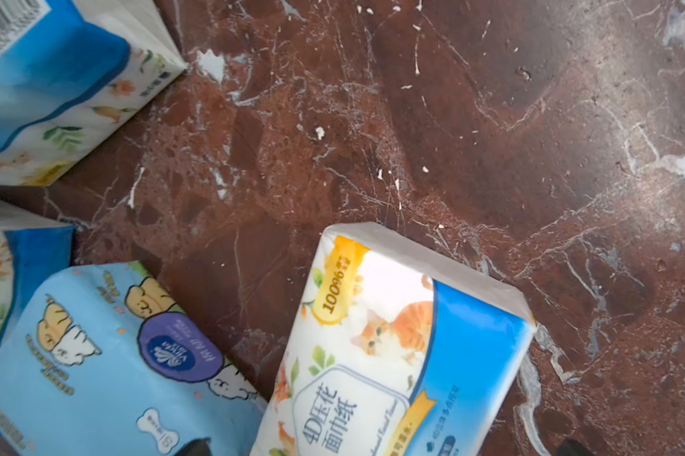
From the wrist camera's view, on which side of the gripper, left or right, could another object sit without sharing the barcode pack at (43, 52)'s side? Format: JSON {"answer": "right"}
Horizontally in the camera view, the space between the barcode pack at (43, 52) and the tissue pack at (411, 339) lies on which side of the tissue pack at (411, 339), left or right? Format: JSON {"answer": "left"}
